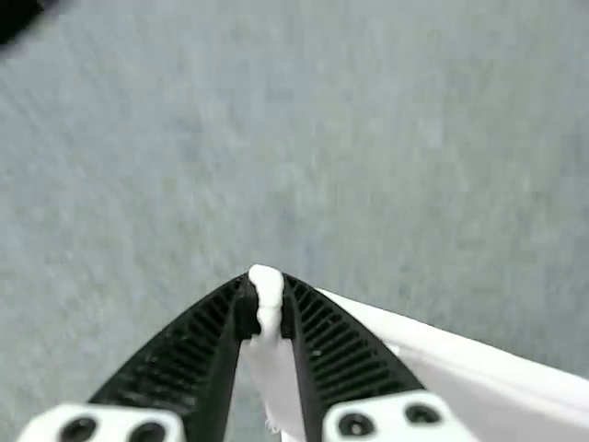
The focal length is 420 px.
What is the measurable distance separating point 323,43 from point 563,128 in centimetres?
18.5

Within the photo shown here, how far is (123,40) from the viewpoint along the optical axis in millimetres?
363

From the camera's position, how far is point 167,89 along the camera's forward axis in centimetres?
34.2

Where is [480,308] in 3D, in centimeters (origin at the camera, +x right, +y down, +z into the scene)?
(12.3, 5.8, 26.2)

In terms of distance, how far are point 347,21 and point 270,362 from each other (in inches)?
11.49

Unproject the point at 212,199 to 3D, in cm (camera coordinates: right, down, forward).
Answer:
(-5.2, -1.3, 30.7)

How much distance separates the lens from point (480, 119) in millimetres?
300

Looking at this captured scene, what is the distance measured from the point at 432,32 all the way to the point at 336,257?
0.192 metres

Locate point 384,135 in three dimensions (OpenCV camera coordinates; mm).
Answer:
(73, -59, 306)

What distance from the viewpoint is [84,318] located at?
291 millimetres

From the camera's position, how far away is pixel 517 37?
1.034ft

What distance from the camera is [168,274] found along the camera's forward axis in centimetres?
29.4

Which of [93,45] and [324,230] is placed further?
[93,45]

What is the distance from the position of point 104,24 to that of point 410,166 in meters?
0.291

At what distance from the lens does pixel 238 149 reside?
31.7 cm

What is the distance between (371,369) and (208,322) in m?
0.042

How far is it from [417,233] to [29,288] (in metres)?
0.276

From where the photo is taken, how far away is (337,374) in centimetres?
8.7

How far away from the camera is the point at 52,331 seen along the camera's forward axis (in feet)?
0.954
